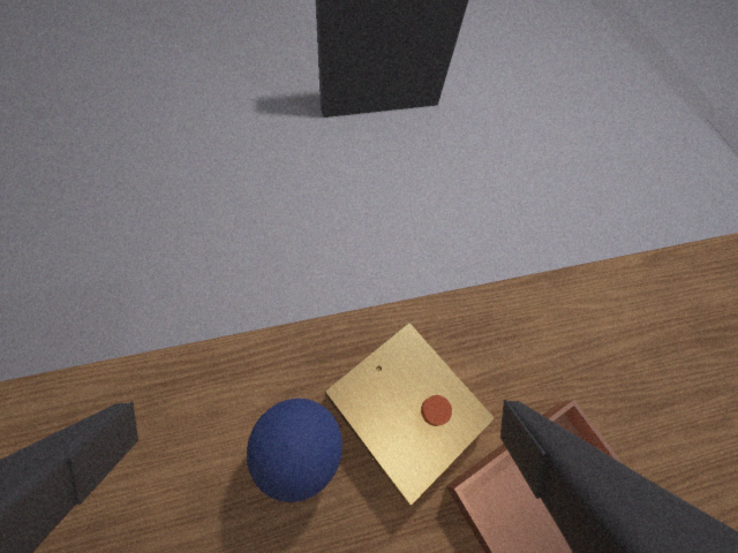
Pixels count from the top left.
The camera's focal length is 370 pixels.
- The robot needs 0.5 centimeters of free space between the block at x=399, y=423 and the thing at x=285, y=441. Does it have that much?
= Yes
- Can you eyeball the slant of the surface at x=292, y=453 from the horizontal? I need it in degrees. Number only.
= 7
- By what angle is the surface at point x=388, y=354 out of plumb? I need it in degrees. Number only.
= 90
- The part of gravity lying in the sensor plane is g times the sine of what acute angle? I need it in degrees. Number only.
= 26
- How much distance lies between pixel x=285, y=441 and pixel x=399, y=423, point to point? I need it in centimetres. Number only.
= 9.1
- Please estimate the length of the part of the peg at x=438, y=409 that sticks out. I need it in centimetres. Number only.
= 1.1
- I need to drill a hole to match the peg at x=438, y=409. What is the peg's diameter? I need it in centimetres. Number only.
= 2.2
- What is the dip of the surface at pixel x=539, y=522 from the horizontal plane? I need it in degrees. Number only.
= 0
